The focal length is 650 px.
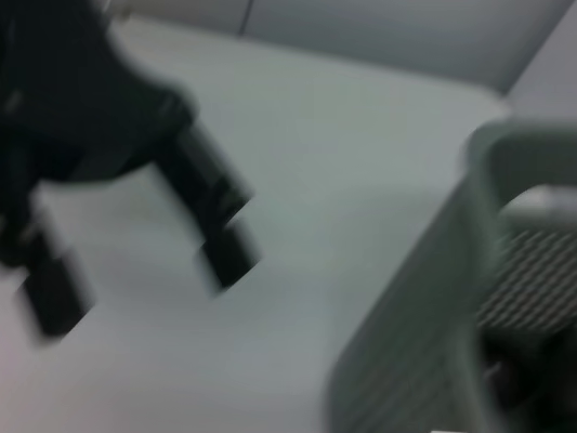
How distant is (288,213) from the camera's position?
0.480 meters

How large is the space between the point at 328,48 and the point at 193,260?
34.9 cm

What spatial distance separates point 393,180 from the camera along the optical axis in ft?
1.771

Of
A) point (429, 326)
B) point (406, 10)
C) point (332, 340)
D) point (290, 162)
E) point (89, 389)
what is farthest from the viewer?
point (406, 10)

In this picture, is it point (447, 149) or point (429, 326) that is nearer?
point (429, 326)

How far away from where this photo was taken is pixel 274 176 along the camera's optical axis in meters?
0.499

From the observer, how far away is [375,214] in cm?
50.8

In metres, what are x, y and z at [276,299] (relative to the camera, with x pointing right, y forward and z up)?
(-0.008, 0.430, -0.054)

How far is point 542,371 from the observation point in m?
0.437

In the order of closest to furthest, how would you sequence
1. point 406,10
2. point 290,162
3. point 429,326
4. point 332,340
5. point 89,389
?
1. point 429,326
2. point 89,389
3. point 332,340
4. point 290,162
5. point 406,10

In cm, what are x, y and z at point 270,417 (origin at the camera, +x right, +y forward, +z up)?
(-1.1, 37.8, -11.5)

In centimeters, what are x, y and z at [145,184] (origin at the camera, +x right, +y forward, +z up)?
(-10.0, 45.6, 2.2)

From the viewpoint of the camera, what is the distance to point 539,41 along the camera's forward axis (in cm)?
68.7

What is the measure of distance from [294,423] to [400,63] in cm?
44.8

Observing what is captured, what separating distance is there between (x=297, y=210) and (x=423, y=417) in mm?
228

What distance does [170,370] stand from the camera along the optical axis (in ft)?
1.236

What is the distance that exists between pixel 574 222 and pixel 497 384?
0.119 m

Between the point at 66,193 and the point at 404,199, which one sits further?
the point at 404,199

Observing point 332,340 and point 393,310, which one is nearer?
point 393,310

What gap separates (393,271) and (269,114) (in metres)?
0.168

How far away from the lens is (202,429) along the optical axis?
0.362m

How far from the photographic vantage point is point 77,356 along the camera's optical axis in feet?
1.199

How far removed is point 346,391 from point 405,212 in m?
0.192
